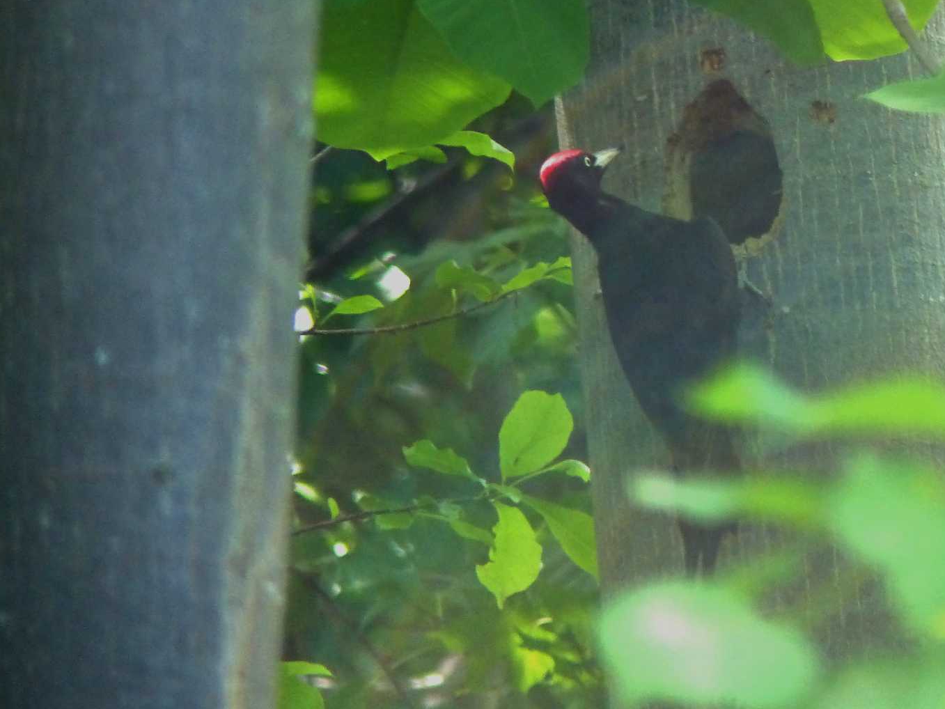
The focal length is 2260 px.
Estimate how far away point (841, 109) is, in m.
2.064
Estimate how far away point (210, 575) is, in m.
1.405
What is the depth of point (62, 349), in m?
1.437
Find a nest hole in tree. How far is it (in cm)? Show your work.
Position in the image: (725, 164)
Edge pixels: (703, 88), (746, 240)
Size in pixels = √((746 − 703)² + (240 − 88)²) = 158 px
Actual size ≈ 14.8 cm
Depth = focal length × actual size / size in pixels = 2260 × 14.8 / 158 = 211.7 cm
